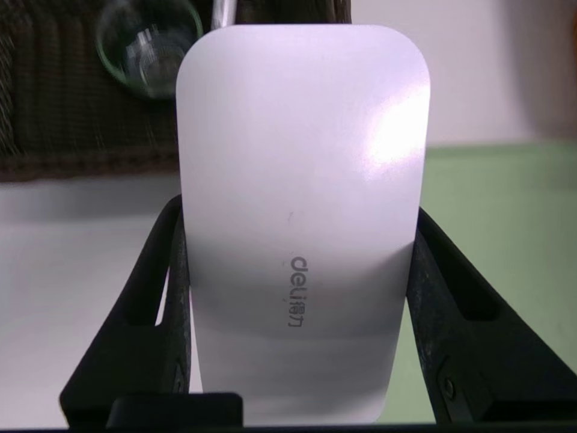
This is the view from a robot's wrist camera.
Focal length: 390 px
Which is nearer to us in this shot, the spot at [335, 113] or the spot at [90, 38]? the spot at [335, 113]
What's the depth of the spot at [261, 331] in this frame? 12 cm
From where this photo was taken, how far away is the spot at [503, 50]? 37 cm
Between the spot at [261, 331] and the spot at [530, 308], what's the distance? 29 cm
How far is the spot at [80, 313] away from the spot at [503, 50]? 44 cm
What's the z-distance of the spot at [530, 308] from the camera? 32 cm
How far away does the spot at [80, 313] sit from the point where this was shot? 30 cm
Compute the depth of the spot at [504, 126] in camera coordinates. 35 cm
